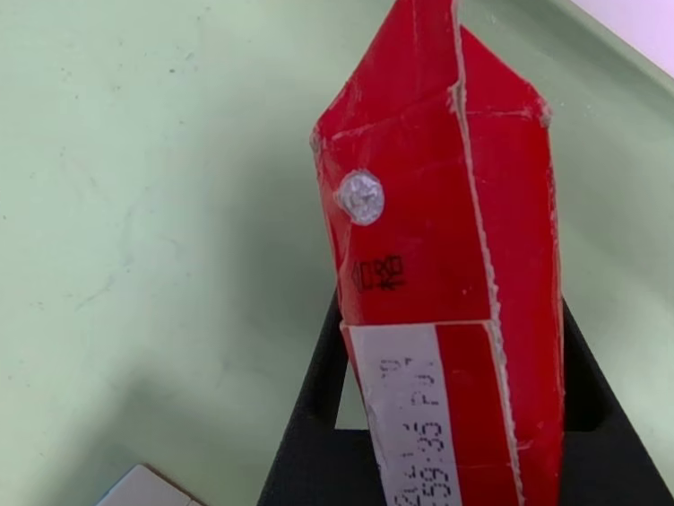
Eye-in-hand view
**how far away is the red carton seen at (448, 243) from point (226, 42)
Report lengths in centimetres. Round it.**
Approximately 13 cm.

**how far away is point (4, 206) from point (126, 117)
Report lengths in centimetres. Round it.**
Approximately 4 cm.

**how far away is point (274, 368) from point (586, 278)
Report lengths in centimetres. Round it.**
Approximately 9 cm.

